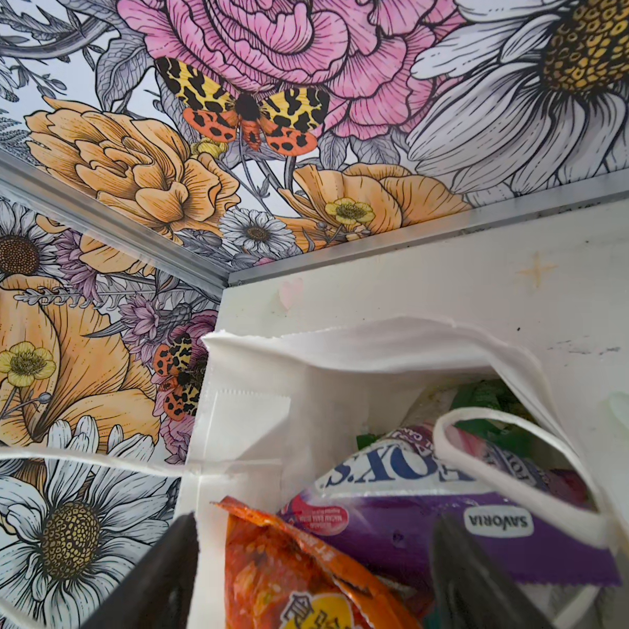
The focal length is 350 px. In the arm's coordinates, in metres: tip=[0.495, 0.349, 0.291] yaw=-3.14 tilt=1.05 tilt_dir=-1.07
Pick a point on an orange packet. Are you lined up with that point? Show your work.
Orange packet: pixel (283, 572)
Spot straight below the gripper: (420, 520)
Error right in the picture ≈ -0.044 m
Error up in the picture ≈ -0.017 m
Picture right, in the arm's axes = (cos(yaw), sin(yaw)) = (cos(-3.14), sin(-3.14)) = (-1.000, -0.002)
Picture up, in the arm's axes = (-sin(yaw), cos(yaw)) = (0.002, -1.000)
Move = error right * picture right + error up * picture up = -0.044 * (-1.000, -0.002) + (-0.017) * (0.002, -1.000) = (0.044, 0.017) m
Goal = tip + move = (0.495, 0.349) + (0.044, 0.017) = (0.539, 0.366) m
Distance to move = sqrt(0.044^2 + 0.017^2) = 0.047 m
Lined up (within 0.02 m)? 0.047 >= 0.02, so no
